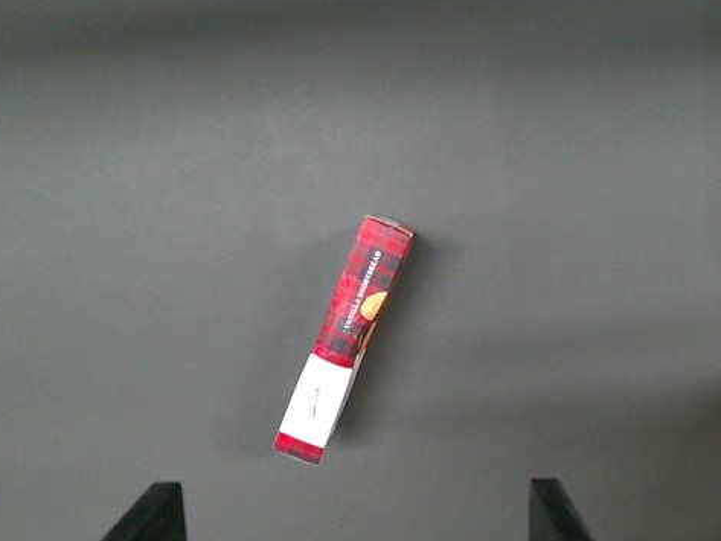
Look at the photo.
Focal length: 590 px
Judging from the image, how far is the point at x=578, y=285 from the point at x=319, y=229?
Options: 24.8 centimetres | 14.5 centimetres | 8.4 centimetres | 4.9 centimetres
24.8 centimetres
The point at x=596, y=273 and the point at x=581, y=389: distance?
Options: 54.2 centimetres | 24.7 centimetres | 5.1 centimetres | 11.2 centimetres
11.2 centimetres
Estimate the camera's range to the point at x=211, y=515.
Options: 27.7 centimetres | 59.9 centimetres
59.9 centimetres
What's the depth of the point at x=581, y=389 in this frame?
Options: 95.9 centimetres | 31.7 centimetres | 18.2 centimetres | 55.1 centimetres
55.1 centimetres
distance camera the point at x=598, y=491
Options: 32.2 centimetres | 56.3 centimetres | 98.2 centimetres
56.3 centimetres
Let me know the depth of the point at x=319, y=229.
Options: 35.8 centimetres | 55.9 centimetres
55.9 centimetres
